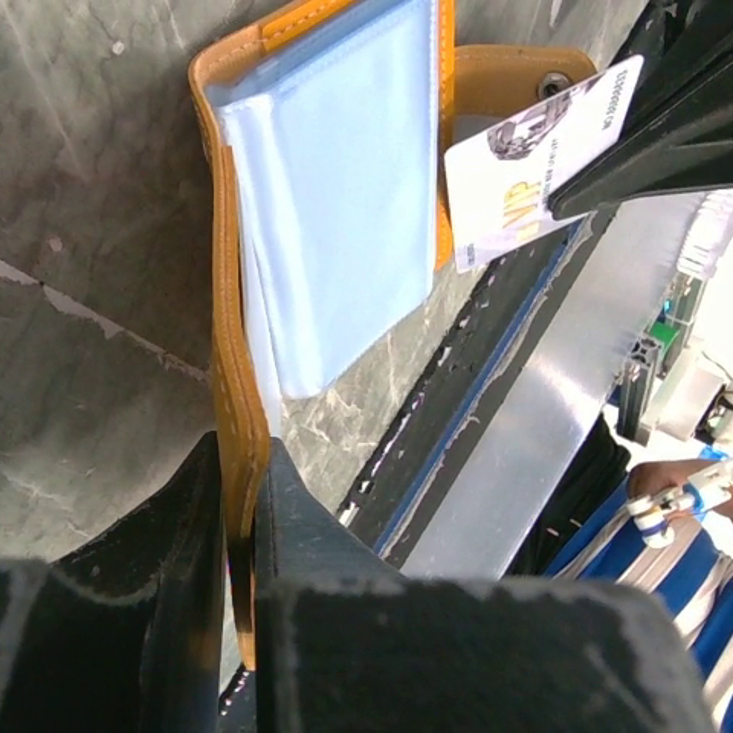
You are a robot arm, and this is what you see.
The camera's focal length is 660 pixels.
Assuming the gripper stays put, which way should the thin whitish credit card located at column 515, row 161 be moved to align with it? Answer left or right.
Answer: left
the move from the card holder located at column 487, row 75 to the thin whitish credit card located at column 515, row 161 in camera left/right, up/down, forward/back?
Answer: 0.9cm right; 2.4cm down; 0.3cm forward
